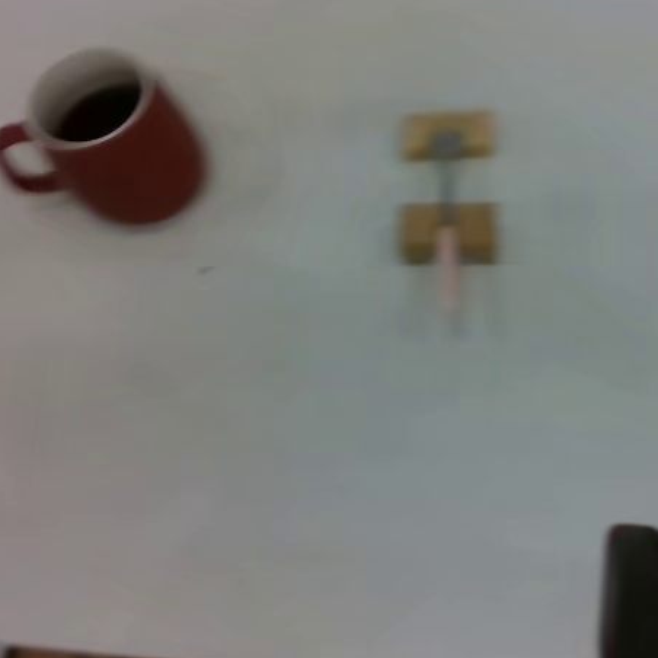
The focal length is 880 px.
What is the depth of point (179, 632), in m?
0.48
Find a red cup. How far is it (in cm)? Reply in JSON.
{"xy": [137, 172], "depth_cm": 54.6}
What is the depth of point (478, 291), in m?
0.56
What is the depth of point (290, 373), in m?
0.54
